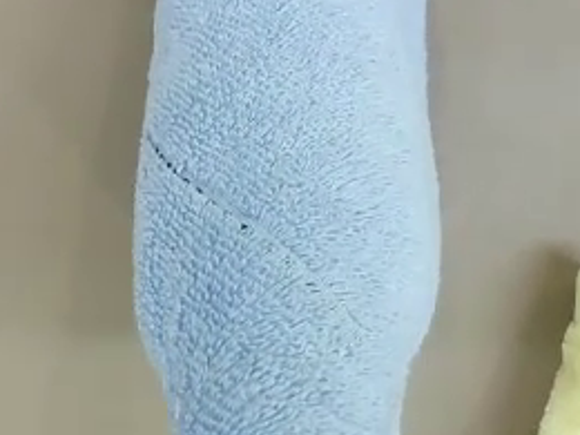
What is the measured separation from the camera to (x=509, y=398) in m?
0.297

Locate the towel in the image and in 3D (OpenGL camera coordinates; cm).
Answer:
[288,248], at (0.0, -0.5, -13.1)

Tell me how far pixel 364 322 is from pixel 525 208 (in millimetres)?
165

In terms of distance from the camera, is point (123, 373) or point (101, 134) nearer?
point (101, 134)

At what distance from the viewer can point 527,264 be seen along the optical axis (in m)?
0.282

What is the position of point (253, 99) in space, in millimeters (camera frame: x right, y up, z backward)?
(-6, 21, -144)

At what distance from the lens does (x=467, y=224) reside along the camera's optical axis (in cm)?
27.7

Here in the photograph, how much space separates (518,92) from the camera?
10.42 inches

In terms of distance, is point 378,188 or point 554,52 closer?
point 378,188

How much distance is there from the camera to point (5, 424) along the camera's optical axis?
291 mm

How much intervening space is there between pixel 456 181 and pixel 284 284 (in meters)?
0.157

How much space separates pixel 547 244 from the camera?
0.919 feet

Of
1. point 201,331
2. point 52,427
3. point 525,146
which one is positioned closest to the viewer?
point 201,331

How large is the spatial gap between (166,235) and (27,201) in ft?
0.482

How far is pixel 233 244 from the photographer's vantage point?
5.19 inches

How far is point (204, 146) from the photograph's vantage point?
0.141 metres

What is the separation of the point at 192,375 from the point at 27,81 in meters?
0.164

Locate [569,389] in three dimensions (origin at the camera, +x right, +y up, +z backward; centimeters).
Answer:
(9.2, -5.5, -25.0)
